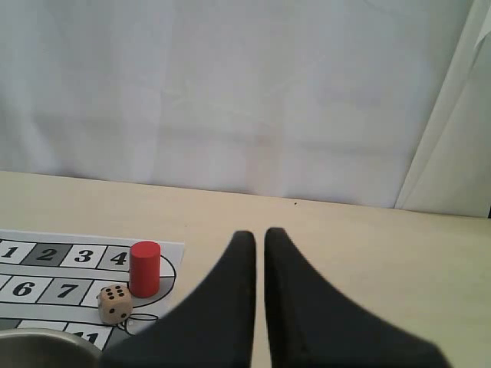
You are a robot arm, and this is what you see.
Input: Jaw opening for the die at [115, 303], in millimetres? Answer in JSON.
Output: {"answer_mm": 33}
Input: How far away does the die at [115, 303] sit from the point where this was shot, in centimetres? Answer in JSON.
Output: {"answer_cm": 38.7}
